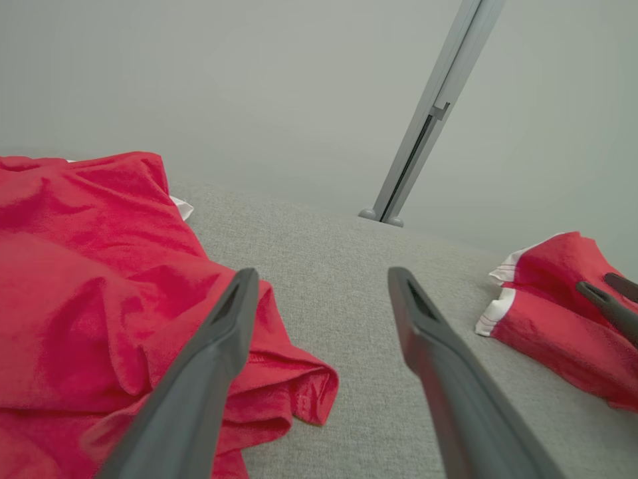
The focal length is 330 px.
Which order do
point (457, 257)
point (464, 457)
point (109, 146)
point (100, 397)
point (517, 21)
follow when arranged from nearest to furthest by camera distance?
point (464, 457) < point (100, 397) < point (457, 257) < point (517, 21) < point (109, 146)

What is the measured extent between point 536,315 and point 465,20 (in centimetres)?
56.2

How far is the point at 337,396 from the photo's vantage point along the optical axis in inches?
7.22

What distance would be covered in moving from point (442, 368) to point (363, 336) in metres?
0.163

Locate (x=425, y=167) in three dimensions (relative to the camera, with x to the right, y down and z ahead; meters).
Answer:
(0.234, -0.155, 0.706)

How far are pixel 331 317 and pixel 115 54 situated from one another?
2.042 ft

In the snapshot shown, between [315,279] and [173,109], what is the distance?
0.531 metres

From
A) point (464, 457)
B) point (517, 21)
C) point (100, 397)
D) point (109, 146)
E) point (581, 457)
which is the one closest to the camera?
point (464, 457)

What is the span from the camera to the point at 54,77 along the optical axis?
587mm

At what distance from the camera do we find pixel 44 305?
12.6 centimetres

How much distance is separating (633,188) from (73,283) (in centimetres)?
103.4

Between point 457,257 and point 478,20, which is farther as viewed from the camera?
point 478,20

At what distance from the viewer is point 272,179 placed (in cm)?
71.0

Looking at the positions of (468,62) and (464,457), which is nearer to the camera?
(464,457)

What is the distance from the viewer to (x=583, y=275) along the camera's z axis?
26.5 centimetres

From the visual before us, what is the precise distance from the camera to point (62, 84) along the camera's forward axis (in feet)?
1.949

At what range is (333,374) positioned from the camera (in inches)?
6.87

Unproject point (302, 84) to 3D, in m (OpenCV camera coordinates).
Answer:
(-0.030, -0.287, 0.614)

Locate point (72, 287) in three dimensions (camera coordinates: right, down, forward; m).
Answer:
(-0.102, 0.020, 0.134)

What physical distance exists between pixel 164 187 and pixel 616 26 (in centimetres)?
81.6

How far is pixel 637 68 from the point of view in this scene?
0.595 meters

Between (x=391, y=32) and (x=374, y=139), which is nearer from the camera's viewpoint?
(x=391, y=32)

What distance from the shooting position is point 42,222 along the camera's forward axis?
0.210 m
